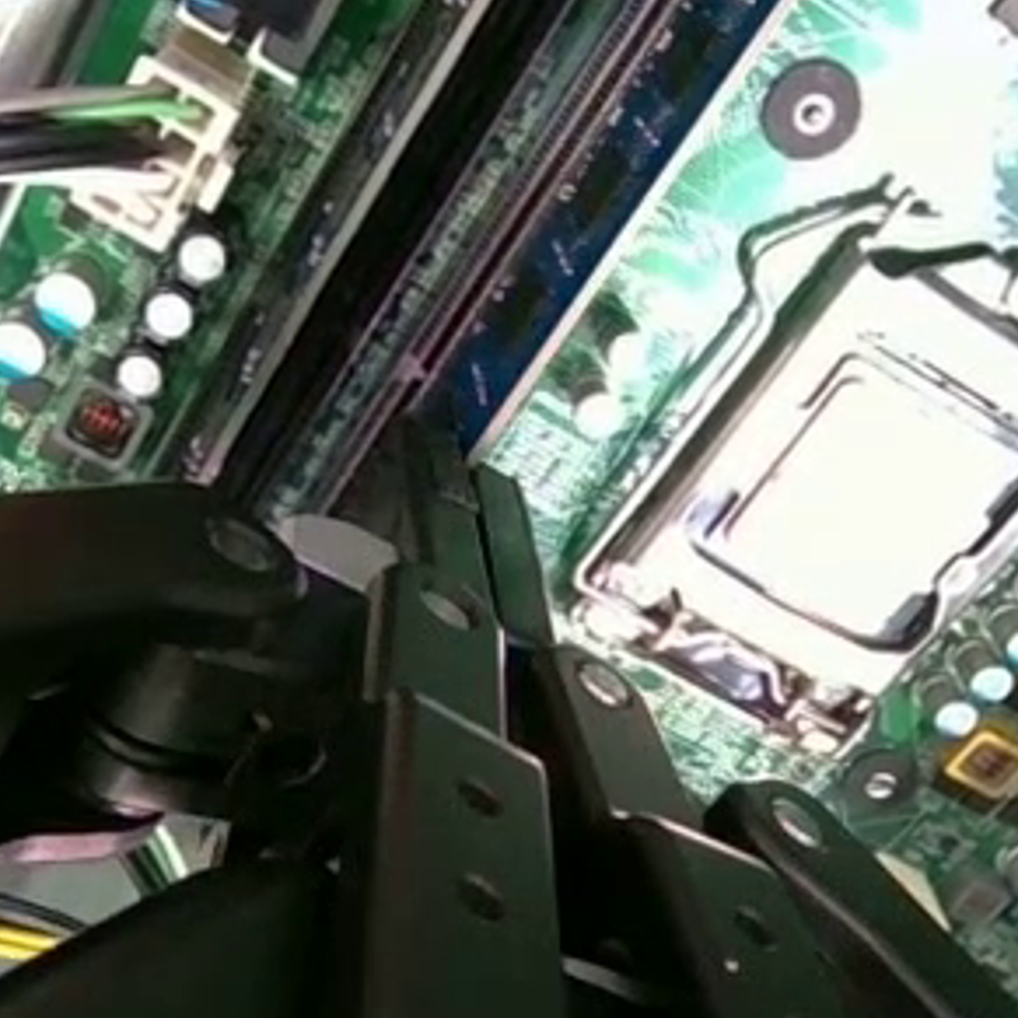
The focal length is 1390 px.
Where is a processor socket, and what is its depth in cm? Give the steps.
Pixel: (883, 449)
Endpoints: (686, 677), (997, 313)
Apparent size = √((997 - 686)² + (677 - 313)²) = 479 px
Actual size ≈ 6.6 cm
Depth = focal length · actual size / apparent size = 1390 · 6.6 / 479 = 19.2 cm
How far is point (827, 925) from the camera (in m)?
0.111
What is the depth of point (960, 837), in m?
0.225
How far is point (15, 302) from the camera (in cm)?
18.0
